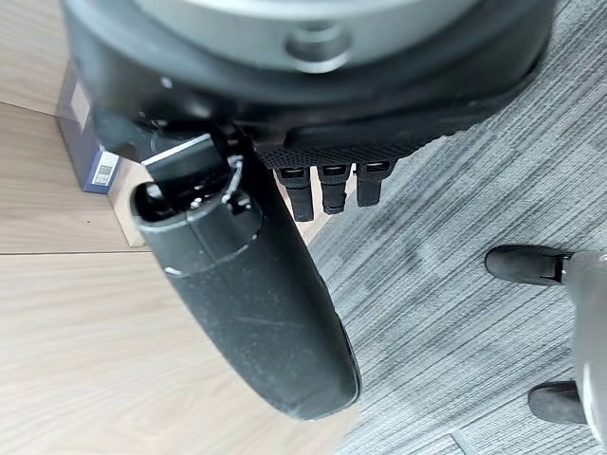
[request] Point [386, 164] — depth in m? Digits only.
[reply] 0.107
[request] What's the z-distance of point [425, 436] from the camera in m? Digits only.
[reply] 0.612
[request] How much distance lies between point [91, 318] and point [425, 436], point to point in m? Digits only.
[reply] 0.664
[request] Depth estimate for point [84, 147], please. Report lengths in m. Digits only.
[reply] 0.446
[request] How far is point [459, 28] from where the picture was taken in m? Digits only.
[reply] 0.042
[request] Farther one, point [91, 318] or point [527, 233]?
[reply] point [527, 233]
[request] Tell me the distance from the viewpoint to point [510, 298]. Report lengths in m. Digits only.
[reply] 0.528
